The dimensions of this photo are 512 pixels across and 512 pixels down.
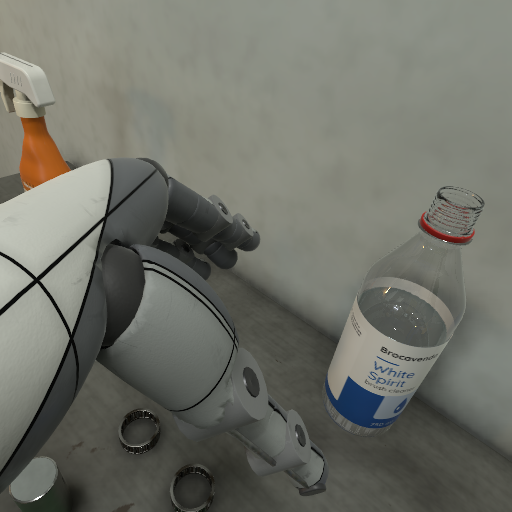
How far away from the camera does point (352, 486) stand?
32.5 cm

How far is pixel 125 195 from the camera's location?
0.330 feet

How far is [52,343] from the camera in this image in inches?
2.43

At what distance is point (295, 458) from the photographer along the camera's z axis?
0.13 m

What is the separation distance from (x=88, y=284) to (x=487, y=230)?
307 millimetres

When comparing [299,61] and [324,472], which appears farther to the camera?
[299,61]

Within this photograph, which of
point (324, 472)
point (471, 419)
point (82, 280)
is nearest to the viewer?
point (82, 280)

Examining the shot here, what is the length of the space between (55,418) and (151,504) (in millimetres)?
293

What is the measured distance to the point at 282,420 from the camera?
0.13 metres

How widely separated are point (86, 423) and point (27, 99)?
38.4cm

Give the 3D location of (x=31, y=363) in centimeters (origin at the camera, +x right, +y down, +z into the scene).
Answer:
(-3.5, 1.7, 5.8)

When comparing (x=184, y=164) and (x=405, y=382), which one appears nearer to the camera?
(x=405, y=382)

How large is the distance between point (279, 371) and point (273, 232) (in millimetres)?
159

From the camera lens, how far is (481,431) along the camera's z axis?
373 millimetres

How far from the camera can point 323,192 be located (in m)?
0.38

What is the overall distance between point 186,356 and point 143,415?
300 mm

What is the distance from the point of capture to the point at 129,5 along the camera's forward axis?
0.45 meters

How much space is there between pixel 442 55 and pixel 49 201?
285 mm

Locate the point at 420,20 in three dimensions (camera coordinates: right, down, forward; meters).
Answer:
(0.116, -0.166, 0.265)

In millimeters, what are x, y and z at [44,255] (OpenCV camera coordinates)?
(-38, 0, 68)

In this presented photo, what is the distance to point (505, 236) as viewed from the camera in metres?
0.29

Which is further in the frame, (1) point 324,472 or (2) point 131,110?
(2) point 131,110

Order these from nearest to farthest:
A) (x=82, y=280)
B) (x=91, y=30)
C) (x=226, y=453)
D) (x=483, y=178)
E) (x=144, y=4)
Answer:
(x=82, y=280) → (x=483, y=178) → (x=226, y=453) → (x=144, y=4) → (x=91, y=30)
